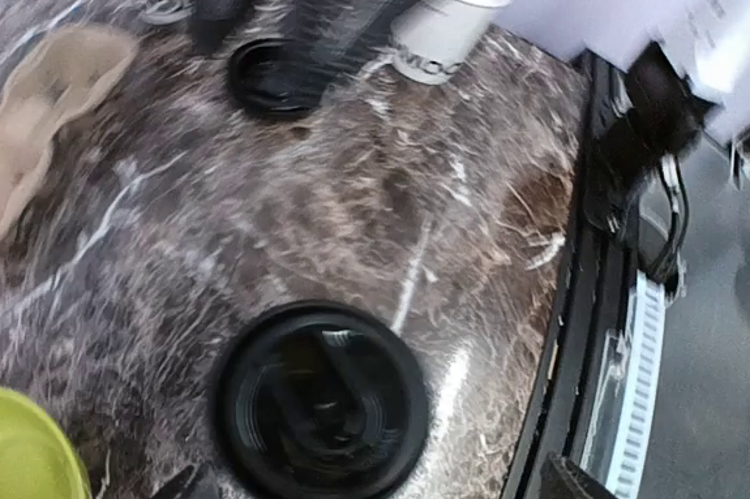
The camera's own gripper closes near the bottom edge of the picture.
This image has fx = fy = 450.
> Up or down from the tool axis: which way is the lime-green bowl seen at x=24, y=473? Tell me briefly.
The gripper should go down.
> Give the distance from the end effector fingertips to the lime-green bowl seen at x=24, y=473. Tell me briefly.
Close to 24.4 cm.
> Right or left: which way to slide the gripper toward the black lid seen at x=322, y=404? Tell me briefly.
left
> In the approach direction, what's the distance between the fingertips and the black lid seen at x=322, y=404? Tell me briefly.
Around 5.3 cm forward.
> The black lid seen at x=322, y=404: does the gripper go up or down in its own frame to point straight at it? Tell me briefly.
Move the gripper down.
